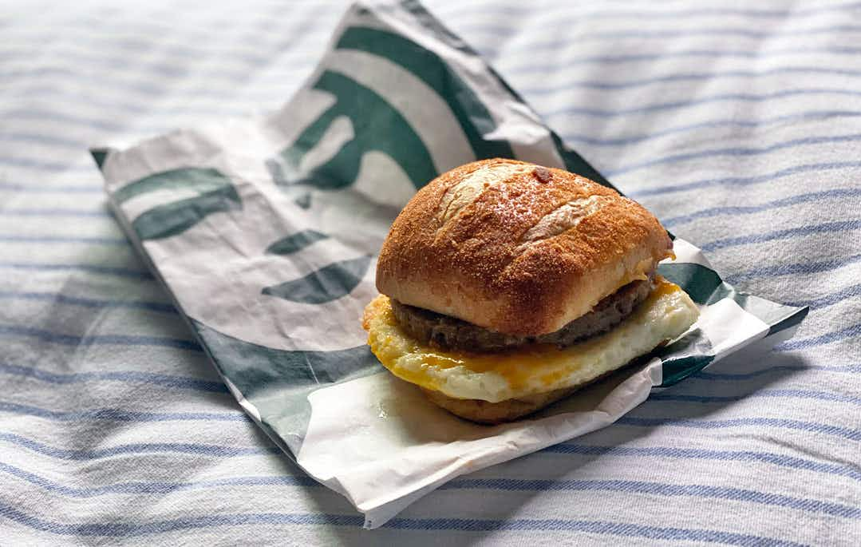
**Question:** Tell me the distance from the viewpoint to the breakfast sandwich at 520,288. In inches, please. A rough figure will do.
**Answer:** 17 in

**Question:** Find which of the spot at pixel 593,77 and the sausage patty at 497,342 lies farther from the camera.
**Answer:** the spot at pixel 593,77

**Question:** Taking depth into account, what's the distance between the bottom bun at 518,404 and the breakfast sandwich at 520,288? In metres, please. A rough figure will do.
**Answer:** 0.04 m

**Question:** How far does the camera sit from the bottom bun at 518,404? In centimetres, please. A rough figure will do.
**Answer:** 44 cm

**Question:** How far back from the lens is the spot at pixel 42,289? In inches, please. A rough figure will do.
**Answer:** 23 in

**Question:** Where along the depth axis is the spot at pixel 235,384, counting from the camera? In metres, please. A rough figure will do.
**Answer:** 0.49 m

